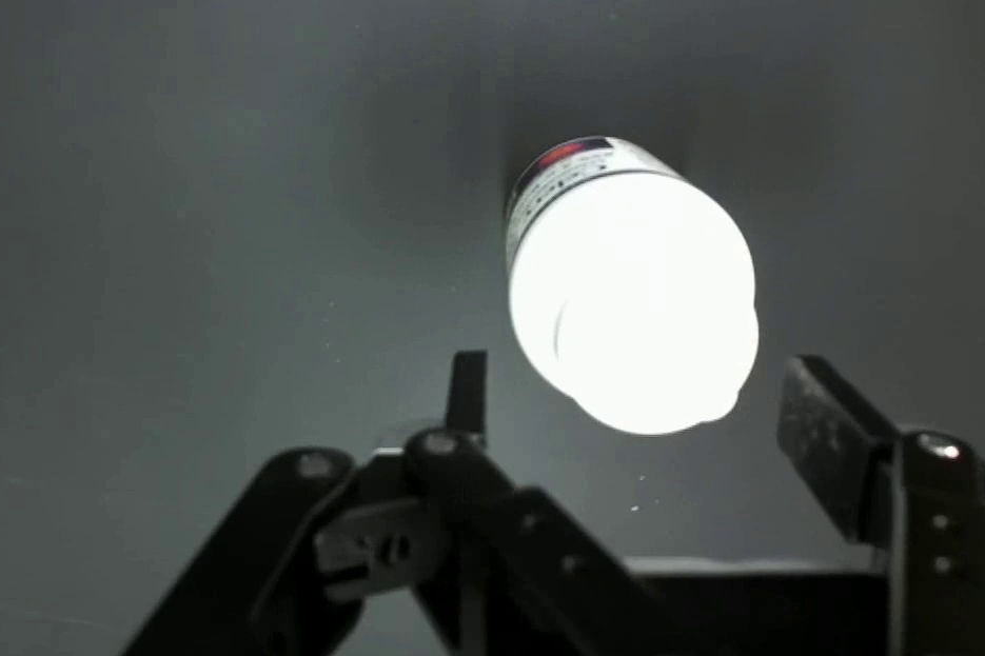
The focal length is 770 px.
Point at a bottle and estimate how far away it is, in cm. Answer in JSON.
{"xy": [629, 273], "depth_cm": 15.6}
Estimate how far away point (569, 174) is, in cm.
19.0
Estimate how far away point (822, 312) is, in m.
0.261
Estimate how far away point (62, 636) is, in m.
0.297
